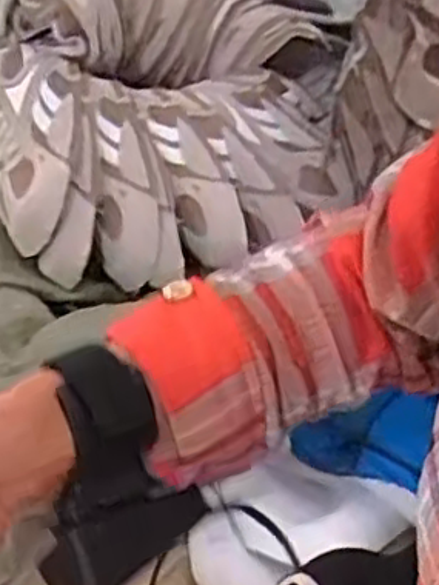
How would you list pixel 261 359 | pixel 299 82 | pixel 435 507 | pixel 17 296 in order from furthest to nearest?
pixel 299 82 > pixel 17 296 > pixel 261 359 > pixel 435 507

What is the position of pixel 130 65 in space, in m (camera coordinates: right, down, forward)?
(-0.098, -0.244, 0.981)

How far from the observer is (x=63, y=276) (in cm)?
84.0

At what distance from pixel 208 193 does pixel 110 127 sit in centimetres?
11.7

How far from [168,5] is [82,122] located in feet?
0.724

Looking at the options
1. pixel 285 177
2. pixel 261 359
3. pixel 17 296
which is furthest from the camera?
pixel 285 177

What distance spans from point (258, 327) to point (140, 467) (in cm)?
7.4

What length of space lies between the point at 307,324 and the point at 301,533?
51.7cm

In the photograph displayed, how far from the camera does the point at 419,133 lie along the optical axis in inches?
33.77

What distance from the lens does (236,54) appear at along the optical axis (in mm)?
1029

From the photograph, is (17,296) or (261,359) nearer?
(261,359)

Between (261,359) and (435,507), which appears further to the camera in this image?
(261,359)

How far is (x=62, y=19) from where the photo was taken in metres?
0.885

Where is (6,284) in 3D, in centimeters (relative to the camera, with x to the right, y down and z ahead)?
(-19.9, -0.8, 82.0)

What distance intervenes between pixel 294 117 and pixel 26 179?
322 mm

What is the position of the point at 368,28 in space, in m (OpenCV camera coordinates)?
(0.137, -0.245, 0.873)

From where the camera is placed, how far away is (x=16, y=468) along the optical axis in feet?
0.998

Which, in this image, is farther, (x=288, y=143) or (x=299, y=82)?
(x=299, y=82)

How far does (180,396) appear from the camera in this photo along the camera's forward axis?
13.60 inches

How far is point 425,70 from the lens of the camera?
80.1 cm

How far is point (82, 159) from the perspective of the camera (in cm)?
84.0

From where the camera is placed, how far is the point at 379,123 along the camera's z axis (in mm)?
873

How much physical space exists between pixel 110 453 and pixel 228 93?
0.690 m
